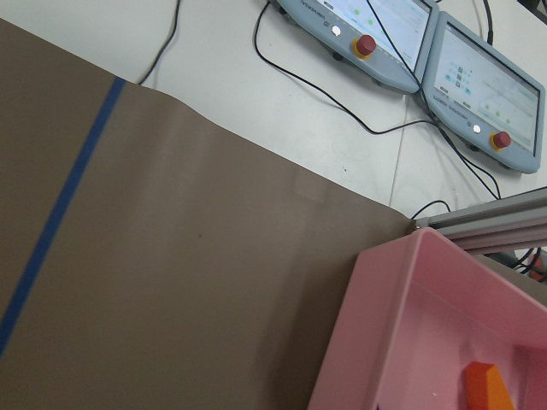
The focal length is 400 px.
Q: Give me the depth of the spot at [425, 137]. In mm, please. No need to be exact. Reply in plain English.
A: Along the camera's viewing axis, the spot at [425, 137] is 696 mm out.
Q: Give me the range from the camera to the spot at [37, 194]. In mm, please. No need to be exact. Reply in plain English.
A: The spot at [37, 194] has a depth from the camera of 330 mm.
Q: depth of the spot at [106, 223]
In mm, please. No need to be exact. Reply in plain English.
A: Looking through the camera, the spot at [106, 223] is about 349 mm away.
Q: Work out whether the spot at [133, 358] or the spot at [336, 155] is the more distant one. Reply in plain English.
A: Between the spot at [133, 358] and the spot at [336, 155], the one lying at greater depth is the spot at [336, 155].
Q: How far back from the lens is the spot at [156, 68]? In mm, please. No need to be exact. Reply in plain English.
A: The spot at [156, 68] appears at a camera distance of 517 mm.
